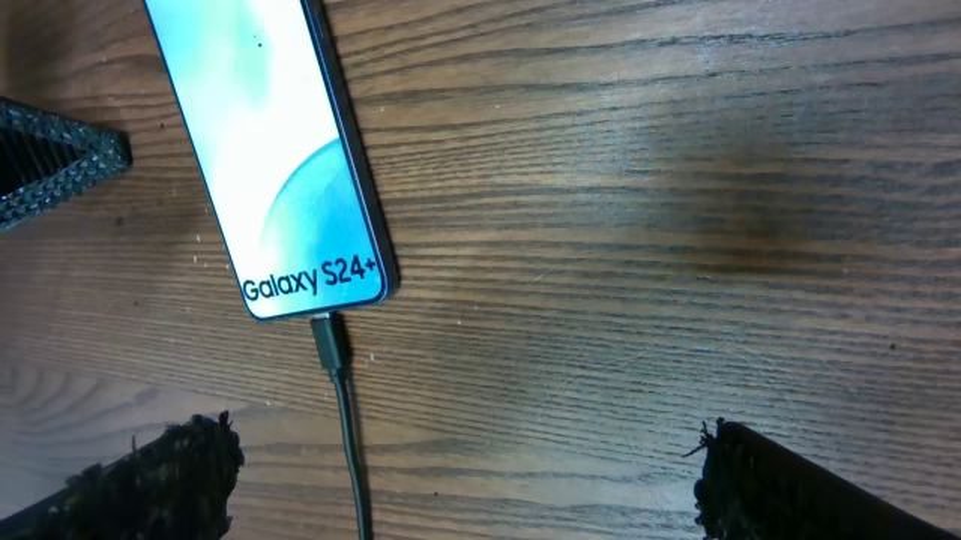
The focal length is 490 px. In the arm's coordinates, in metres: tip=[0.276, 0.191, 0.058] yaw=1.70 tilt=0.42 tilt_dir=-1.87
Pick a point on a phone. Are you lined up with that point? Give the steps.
Phone: pixel (248, 53)
Going straight down, the gripper lands at: (558, 327)
Error right in the picture ≈ -0.110 m
Error up in the picture ≈ 0.087 m
Picture right, in the arm's axes = (cos(yaw), sin(yaw)) = (cos(1.70), sin(1.70)) = (-0.129, 0.992)
Picture up, in the arm's axes = (-sin(yaw), cos(yaw)) = (-0.992, -0.129)
Move = error right × picture right + error up × picture up = -0.110 × (-0.129, 0.992) + 0.087 × (-0.992, -0.129) = (-0.072, -0.120) m
Target = tip + move = (0.276, 0.191) + (-0.072, -0.120) = (0.204, 0.071) m
Distance to move = √((-0.072)² + (-0.120)²) = 0.140 m
Lined up (within 0.02 m)? 0.140 ≥ 0.02, so no
